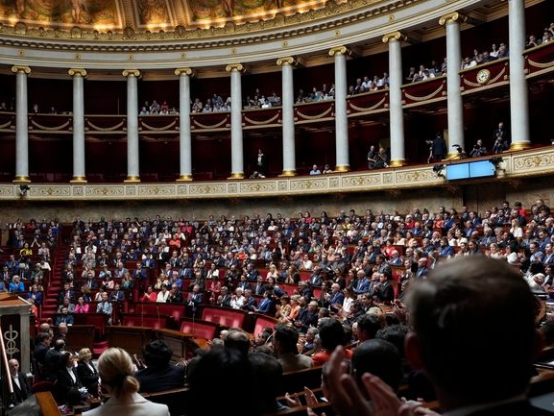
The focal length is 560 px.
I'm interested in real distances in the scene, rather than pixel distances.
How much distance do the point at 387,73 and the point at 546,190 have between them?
10.3m

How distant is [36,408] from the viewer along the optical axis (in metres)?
4.57

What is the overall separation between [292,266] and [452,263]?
14928mm

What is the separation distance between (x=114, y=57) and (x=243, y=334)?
2639 centimetres

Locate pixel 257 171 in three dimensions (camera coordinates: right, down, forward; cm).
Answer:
(-101, -191, 2944)

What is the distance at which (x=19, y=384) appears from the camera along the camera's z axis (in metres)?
8.33

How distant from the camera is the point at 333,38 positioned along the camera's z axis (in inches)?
997

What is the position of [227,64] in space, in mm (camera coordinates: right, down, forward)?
(-2479, -7088, 27779)

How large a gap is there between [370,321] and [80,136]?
85.1ft

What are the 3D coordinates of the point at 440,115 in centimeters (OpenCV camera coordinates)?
(728, -412, 2535)

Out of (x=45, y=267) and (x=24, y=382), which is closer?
(x=24, y=382)

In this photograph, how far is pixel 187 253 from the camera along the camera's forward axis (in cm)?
2034

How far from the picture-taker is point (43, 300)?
664 inches

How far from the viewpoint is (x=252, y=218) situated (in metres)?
25.9

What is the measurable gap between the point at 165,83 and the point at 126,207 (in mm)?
7662

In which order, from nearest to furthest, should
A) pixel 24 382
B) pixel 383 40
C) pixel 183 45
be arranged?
pixel 24 382 < pixel 383 40 < pixel 183 45

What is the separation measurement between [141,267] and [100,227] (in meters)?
6.58

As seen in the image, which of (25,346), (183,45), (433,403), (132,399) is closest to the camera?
(433,403)

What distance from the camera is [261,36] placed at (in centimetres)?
2676

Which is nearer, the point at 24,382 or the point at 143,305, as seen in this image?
the point at 24,382

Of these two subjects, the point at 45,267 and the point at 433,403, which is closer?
the point at 433,403

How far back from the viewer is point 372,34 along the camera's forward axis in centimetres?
2409

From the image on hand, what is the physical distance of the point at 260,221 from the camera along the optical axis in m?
23.4
